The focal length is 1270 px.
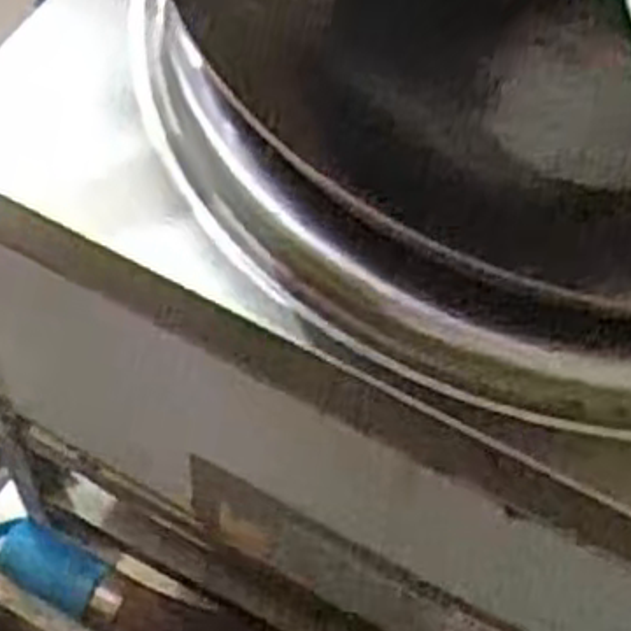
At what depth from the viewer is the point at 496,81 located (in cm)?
70.6

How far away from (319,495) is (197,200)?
0.162 metres

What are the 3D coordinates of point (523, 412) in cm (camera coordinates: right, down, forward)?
(8.3, 4.0, 52.5)

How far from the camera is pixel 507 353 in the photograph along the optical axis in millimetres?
527

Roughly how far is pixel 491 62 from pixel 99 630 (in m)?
0.460

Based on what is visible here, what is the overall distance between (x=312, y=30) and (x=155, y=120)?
0.178 metres

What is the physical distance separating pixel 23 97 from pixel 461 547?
32.8 centimetres

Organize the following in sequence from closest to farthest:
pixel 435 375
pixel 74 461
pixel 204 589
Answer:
pixel 435 375, pixel 74 461, pixel 204 589

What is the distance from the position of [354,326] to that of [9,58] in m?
0.287

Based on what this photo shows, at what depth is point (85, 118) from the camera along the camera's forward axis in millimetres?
616

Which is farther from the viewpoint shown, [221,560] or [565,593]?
[221,560]

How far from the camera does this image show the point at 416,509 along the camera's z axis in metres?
0.585

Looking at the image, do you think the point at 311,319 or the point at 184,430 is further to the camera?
the point at 184,430

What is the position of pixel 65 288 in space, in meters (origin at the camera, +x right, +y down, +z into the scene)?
(-0.122, -0.013, 0.610)

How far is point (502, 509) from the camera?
0.549 metres

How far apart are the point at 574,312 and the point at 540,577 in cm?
12.9

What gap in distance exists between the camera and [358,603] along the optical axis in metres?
0.713

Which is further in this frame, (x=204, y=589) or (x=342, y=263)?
(x=204, y=589)

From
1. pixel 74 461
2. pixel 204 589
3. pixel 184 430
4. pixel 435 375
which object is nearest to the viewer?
pixel 435 375

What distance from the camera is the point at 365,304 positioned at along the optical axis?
0.537 metres

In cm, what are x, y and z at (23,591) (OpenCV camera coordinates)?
(-20.5, 19.4, 87.1)

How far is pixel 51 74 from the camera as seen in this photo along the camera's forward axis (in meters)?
0.661

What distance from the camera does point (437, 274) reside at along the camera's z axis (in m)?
0.535
